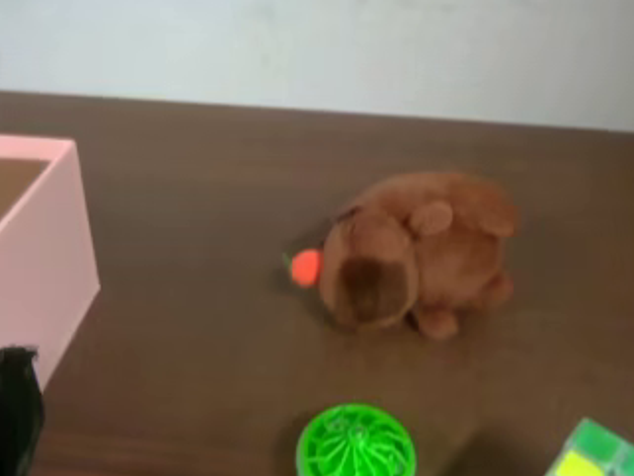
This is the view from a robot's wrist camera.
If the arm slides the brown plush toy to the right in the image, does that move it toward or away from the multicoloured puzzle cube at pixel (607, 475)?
toward
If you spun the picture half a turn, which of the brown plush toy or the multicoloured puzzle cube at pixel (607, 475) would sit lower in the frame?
the brown plush toy
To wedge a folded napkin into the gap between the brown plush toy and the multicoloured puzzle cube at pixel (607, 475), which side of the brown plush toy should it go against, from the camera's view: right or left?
right
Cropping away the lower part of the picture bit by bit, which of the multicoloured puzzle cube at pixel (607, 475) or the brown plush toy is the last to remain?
the brown plush toy
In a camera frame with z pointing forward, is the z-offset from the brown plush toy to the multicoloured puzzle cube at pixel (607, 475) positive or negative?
negative
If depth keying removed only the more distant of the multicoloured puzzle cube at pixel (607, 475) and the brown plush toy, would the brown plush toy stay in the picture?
no
